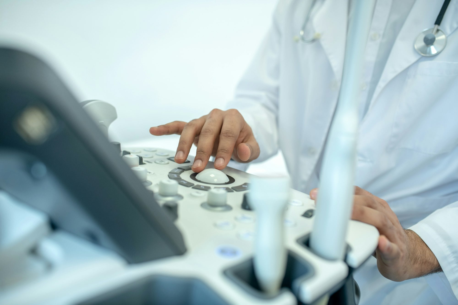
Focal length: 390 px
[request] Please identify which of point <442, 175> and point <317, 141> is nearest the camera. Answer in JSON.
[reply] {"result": "point <442, 175>"}
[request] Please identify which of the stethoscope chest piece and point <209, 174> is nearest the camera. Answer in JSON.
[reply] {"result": "point <209, 174>"}
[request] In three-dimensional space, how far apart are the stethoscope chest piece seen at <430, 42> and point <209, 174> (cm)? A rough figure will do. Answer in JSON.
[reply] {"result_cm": 36}
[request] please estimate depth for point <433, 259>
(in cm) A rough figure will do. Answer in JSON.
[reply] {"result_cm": 40}
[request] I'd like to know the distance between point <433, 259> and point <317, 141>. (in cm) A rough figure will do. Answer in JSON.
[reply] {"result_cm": 28}
